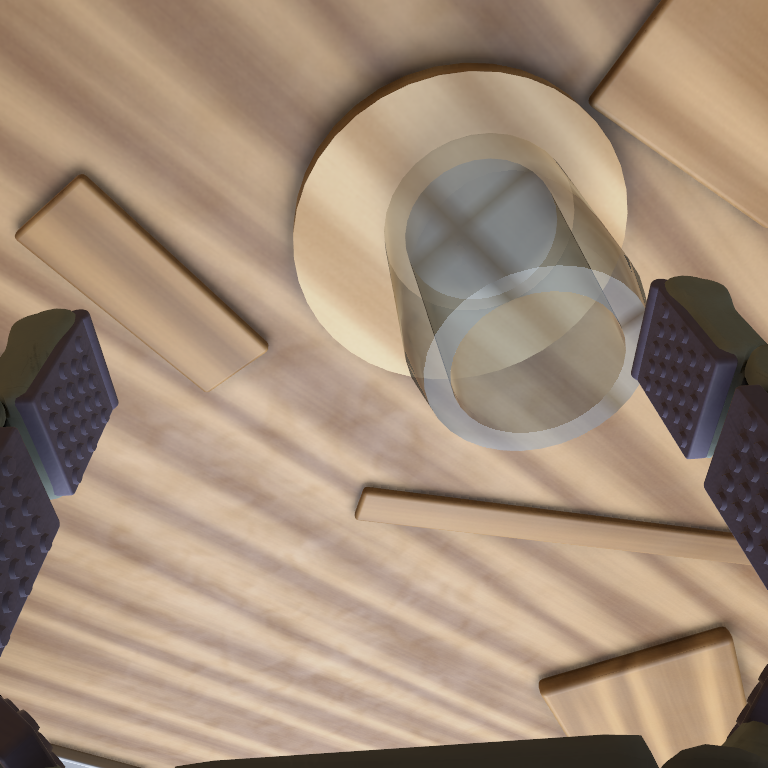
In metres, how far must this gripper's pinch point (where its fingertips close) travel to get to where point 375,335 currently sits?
0.246

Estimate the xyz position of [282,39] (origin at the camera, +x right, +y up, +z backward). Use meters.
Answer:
(-0.044, 0.149, -0.301)

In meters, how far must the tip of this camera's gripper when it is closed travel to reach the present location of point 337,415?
0.300

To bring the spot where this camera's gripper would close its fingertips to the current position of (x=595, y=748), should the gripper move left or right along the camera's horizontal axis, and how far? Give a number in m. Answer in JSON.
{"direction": "right", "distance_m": 0.018}

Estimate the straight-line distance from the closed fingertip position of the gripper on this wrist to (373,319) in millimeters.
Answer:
240

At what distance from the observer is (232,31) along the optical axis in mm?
298

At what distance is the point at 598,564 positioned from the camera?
1.833 feet

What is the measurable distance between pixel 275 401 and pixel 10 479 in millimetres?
325

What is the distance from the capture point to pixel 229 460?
45.4 cm

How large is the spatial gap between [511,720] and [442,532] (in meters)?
0.317

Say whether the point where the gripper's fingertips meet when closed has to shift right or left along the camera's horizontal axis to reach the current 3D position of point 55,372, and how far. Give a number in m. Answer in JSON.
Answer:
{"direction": "left", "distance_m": 0.053}

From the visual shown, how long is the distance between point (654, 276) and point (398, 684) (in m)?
0.448

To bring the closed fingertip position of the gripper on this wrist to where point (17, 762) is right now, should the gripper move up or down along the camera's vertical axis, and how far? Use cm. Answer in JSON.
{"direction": "down", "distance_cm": 4.5}

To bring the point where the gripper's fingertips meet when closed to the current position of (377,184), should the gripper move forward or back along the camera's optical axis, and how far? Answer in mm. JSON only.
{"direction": "forward", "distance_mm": 191}

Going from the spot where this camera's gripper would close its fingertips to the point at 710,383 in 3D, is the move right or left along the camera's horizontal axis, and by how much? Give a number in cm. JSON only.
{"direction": "right", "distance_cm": 5.5}

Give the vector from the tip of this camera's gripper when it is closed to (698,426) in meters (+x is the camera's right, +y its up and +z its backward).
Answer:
(0.056, -0.016, 0.020)

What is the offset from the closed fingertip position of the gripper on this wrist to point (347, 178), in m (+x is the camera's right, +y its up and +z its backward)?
(-0.015, 0.088, -0.188)

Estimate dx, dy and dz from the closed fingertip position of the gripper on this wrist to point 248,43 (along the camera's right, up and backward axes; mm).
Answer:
(-57, 138, -162)

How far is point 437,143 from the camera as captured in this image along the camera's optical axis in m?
0.321

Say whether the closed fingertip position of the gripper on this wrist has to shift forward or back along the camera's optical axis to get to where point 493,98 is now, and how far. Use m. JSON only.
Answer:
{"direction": "forward", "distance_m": 0.171}
